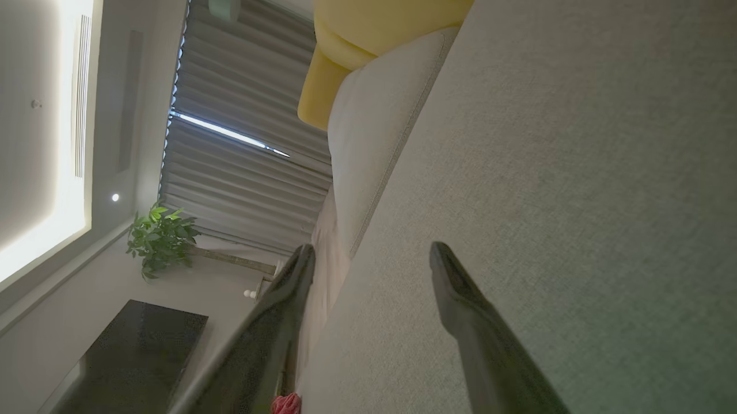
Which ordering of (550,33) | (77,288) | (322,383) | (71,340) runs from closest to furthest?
(550,33) < (322,383) < (71,340) < (77,288)

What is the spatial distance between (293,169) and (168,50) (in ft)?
5.91

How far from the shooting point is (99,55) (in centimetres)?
228.9

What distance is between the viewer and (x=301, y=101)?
265.3cm

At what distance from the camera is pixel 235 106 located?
3.32 metres

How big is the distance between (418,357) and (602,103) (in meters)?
0.19

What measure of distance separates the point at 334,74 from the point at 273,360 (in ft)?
9.25

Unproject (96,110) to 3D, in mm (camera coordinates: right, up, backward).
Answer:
(-2495, 1094, -2475)

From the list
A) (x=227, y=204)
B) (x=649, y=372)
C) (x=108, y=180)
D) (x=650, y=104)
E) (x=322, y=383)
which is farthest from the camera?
(x=227, y=204)

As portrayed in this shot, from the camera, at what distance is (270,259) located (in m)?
4.01

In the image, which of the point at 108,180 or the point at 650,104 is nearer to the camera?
the point at 650,104

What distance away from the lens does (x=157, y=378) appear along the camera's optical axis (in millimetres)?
2103

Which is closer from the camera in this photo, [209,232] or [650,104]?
[650,104]

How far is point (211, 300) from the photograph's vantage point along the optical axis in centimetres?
303.5

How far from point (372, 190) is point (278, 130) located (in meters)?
3.30

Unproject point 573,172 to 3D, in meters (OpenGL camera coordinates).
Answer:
(0.104, 0.030, -0.142)

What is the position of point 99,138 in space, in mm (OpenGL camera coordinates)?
(-2599, 887, -2628)

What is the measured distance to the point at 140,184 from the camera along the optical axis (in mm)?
3478

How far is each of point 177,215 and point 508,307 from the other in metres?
3.84

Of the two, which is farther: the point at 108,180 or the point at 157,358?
the point at 108,180

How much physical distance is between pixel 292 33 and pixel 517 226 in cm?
375.0

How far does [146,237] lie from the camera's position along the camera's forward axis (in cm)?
291.4

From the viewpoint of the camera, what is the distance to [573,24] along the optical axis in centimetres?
16.9
